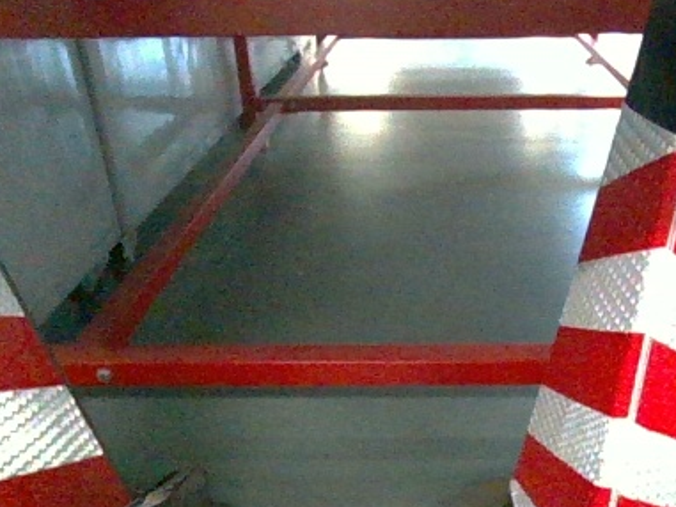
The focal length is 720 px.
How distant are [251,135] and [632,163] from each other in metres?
1.434

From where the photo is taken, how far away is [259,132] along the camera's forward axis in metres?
1.861

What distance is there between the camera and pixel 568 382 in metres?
0.567

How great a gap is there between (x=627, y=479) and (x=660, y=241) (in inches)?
7.20

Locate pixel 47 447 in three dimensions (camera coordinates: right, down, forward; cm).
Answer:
(-22.1, 15.0, 57.1)

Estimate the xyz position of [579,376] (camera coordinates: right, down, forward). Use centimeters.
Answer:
(19.2, 9.8, 54.7)

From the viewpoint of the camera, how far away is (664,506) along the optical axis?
1.653 feet

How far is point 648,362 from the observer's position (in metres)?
0.465

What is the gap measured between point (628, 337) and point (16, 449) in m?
0.450

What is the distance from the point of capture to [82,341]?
965 millimetres

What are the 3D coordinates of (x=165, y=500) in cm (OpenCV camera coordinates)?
(-2.1, 3.0, 8.7)

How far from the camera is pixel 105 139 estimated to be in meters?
1.336

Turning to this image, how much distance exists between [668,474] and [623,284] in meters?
0.150

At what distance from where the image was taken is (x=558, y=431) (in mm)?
585

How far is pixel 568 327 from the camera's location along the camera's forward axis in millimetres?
570

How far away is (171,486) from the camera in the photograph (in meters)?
0.090

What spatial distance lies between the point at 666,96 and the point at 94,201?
3.407ft

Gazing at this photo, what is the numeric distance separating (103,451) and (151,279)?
1.726 ft
